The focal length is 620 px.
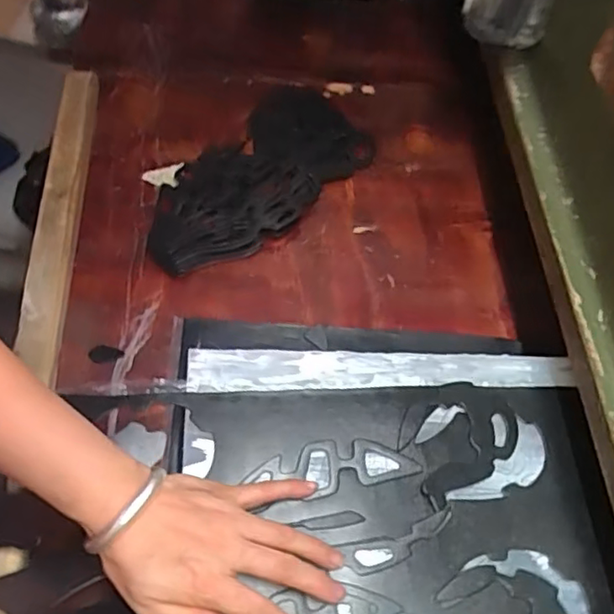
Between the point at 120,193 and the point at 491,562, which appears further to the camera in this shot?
the point at 120,193

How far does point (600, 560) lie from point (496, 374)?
0.514ft

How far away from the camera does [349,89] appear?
752 mm

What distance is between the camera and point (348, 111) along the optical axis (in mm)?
732

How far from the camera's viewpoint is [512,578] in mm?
427

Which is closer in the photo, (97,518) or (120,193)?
(97,518)

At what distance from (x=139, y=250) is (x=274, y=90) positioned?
26.1cm

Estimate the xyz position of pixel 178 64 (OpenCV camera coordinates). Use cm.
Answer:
(-14.7, -27.6, 71.8)

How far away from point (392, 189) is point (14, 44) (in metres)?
0.636

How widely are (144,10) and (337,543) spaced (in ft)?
2.103

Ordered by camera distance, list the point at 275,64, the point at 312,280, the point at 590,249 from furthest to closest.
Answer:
1. the point at 275,64
2. the point at 312,280
3. the point at 590,249

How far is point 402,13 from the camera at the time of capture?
0.872 metres

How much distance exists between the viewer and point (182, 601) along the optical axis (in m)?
0.369

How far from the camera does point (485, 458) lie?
474 millimetres

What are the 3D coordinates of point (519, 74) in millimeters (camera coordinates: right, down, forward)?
(212, -231, 638)

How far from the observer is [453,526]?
44.2 cm

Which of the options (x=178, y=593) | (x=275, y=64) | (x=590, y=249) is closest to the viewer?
(x=178, y=593)

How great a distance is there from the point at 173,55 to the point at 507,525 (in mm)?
603

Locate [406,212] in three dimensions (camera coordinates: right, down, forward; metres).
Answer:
(0.105, -0.099, 0.665)

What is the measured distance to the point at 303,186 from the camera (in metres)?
0.643

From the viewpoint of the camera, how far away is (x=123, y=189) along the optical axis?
625mm

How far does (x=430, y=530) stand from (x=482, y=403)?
116 mm

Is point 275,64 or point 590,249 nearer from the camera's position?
point 590,249
